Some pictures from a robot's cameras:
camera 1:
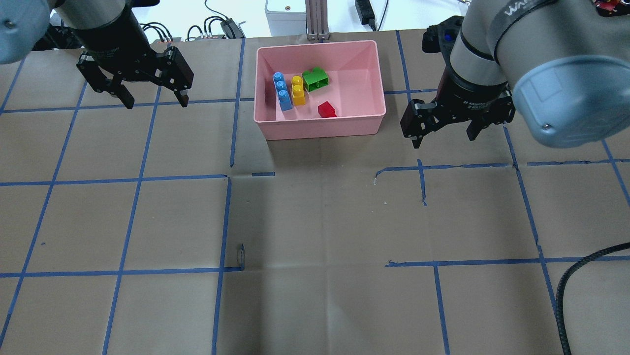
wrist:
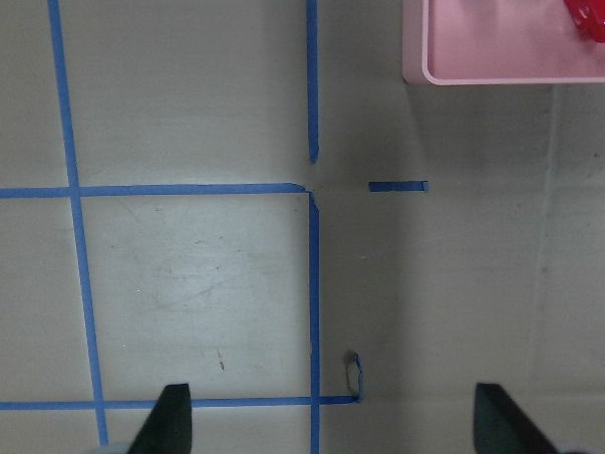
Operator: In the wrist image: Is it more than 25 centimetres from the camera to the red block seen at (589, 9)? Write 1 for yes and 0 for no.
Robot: 1
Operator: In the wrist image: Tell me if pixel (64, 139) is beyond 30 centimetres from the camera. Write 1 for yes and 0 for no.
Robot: 1
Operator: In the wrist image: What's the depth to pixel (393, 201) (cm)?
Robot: around 47.7 centimetres
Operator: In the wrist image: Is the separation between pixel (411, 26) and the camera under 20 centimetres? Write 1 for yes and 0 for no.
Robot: 0
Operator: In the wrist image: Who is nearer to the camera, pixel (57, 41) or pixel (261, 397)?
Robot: pixel (57, 41)
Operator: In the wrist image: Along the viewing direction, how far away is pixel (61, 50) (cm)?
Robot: around 43.8 centimetres
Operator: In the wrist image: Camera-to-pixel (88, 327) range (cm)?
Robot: around 49.7 centimetres
